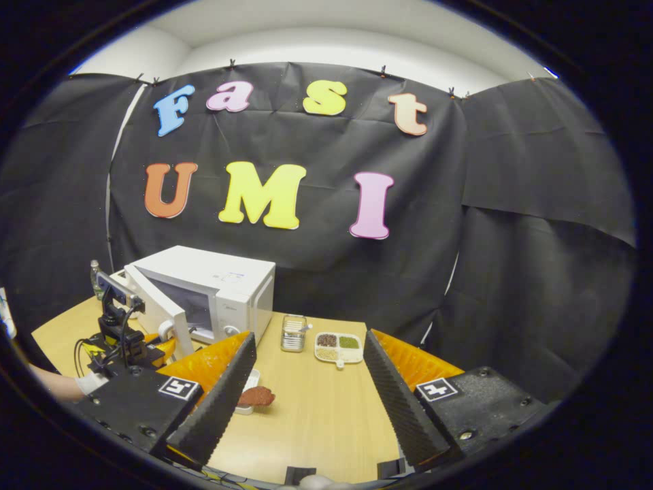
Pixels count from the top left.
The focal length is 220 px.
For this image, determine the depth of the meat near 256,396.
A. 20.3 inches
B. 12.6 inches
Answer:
B.
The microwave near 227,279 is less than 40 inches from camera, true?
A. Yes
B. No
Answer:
A.
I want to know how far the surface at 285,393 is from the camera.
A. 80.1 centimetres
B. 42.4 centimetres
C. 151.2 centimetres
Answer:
B.
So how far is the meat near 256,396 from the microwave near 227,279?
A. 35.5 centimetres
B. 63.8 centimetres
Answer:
A.
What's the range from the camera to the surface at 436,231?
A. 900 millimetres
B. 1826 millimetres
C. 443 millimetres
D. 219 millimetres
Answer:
A.
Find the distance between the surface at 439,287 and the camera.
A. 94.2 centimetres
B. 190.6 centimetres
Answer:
A.
